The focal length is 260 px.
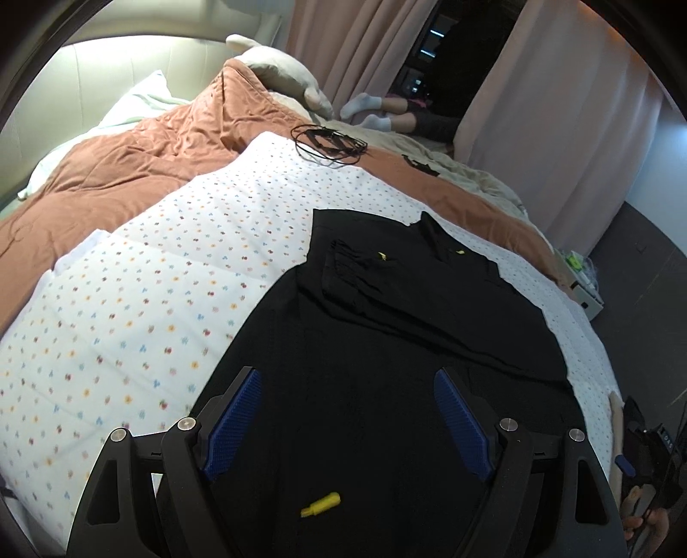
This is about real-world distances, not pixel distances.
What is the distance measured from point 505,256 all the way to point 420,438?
2.121 feet

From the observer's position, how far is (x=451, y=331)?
13.09 inches

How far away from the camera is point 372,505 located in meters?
0.16

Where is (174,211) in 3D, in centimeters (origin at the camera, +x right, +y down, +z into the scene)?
(-26.9, -13.7, 34.0)

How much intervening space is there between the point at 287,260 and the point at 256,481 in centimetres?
27.5

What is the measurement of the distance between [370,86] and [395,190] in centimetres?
95.1

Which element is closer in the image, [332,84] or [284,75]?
[284,75]

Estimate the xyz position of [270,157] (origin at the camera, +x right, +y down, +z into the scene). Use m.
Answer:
(-0.179, -0.340, 0.559)

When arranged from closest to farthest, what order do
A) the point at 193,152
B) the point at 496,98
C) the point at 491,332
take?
the point at 491,332
the point at 193,152
the point at 496,98

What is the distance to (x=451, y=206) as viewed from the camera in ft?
2.19

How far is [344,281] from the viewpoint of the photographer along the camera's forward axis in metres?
0.33

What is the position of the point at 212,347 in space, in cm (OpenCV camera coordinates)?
(-12.1, 4.5, 21.9)

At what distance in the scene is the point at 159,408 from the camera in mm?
161

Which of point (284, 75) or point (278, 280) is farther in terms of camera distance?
point (284, 75)

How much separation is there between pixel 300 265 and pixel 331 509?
0.27m

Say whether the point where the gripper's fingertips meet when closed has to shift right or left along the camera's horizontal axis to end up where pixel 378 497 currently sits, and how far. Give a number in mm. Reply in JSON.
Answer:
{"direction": "right", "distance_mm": 27}

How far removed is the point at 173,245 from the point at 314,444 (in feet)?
0.97

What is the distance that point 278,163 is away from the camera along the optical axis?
1.840 feet

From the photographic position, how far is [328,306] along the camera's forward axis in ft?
0.97

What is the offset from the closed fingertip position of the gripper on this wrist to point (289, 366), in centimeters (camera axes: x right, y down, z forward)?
(-4.9, 2.6, 9.7)

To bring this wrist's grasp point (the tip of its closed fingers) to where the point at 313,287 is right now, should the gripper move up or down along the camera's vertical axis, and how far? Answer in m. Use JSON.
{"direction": "up", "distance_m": 0.047}

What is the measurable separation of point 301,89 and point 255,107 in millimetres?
276

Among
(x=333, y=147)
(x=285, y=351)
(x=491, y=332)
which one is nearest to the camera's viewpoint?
(x=285, y=351)

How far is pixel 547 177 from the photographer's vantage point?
1.10 metres

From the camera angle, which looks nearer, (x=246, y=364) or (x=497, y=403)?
(x=246, y=364)

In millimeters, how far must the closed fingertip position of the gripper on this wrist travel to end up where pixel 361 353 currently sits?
138

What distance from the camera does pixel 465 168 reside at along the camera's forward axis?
101.7 cm
